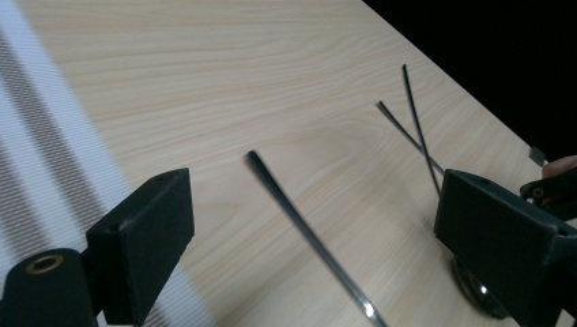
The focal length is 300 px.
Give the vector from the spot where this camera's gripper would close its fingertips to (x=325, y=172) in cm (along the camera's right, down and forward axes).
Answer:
(1.8, -0.1, 10.6)

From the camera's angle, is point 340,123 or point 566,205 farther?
point 340,123

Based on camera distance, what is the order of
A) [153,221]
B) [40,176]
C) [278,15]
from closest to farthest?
1. [153,221]
2. [40,176]
3. [278,15]

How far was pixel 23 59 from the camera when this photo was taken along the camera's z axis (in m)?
0.169

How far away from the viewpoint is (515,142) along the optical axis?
0.416 m

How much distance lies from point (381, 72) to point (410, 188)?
18.1 centimetres

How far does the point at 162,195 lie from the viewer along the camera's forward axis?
0.076m

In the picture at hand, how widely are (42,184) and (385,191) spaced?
21.6 cm

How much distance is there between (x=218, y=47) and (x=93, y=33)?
0.303ft

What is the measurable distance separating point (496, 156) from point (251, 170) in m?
0.330

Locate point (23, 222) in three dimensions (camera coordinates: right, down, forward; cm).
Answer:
(-11.1, 2.5, 12.3)

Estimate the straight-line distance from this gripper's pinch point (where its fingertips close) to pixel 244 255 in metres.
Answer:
0.067

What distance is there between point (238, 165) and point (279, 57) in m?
0.146

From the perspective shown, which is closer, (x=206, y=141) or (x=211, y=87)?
(x=206, y=141)

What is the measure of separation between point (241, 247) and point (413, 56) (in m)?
0.427

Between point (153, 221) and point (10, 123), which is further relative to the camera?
point (10, 123)

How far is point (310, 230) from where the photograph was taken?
0.599 ft

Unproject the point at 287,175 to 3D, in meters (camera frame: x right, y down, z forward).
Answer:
(-0.001, 0.008, 0.202)

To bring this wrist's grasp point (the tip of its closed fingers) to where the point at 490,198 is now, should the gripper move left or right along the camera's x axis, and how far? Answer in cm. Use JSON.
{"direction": "right", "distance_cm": 4.2}

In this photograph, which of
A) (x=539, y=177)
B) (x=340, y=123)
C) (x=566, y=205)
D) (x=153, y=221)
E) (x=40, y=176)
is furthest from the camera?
(x=539, y=177)

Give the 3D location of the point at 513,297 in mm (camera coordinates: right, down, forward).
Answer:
(53, 31, 69)

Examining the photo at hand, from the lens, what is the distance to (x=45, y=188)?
13.4 cm

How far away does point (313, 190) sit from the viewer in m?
0.204

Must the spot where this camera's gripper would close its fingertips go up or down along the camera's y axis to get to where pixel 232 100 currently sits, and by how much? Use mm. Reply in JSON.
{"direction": "up", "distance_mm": 55}

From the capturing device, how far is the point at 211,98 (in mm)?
214

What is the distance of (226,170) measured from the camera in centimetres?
18.3

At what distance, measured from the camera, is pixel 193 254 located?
14.5 cm
